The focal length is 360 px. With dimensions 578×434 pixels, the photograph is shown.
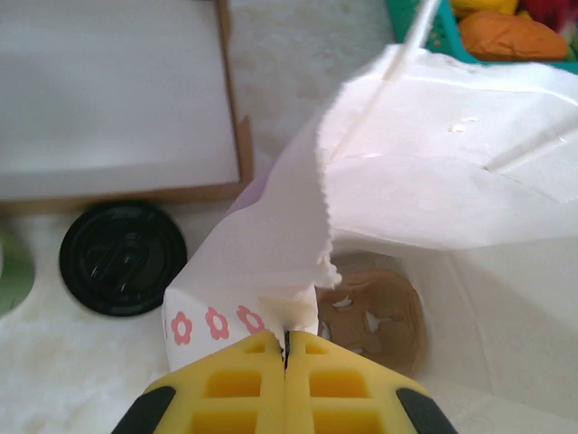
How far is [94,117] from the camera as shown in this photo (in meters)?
0.300

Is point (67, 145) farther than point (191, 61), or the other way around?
point (191, 61)

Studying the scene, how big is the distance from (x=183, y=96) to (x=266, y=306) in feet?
0.929

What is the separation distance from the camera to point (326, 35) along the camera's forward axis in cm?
40.8

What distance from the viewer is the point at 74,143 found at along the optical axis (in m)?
0.291

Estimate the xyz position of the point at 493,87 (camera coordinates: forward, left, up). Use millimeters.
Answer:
(101, -61, 38)

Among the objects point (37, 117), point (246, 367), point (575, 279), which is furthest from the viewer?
point (37, 117)

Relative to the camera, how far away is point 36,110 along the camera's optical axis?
28.6 cm

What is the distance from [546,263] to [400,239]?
9.2 cm

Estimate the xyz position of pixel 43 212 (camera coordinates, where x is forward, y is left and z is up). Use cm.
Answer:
(27.6, 18.7, 0.6)

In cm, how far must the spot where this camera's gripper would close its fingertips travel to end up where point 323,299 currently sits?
21.8

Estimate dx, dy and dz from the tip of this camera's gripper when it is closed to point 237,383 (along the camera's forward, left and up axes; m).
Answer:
(-0.020, 0.010, 0.000)

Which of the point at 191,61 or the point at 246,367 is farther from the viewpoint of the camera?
the point at 191,61

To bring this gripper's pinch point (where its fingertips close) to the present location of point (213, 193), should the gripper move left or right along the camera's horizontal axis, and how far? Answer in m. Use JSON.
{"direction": "left", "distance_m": 0.060}

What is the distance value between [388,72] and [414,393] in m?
0.075

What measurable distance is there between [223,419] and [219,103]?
31.7 centimetres

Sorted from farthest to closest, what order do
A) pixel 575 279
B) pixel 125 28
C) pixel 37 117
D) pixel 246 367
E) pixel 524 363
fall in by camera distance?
pixel 125 28 → pixel 37 117 → pixel 524 363 → pixel 575 279 → pixel 246 367

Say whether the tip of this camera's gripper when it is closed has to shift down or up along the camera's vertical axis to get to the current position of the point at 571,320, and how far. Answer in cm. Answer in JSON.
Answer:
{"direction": "down", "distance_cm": 2.8}

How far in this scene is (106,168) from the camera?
0.295m

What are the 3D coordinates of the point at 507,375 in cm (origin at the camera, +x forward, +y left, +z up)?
(24.5, -15.6, -10.8)

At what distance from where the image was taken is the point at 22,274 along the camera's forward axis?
0.236 m

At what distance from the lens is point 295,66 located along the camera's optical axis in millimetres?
388

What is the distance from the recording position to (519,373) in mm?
238

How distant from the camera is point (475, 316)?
269 mm

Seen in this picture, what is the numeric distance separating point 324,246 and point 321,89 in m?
0.348

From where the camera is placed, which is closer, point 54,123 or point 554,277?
point 554,277

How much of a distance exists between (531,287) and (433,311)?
0.084 metres
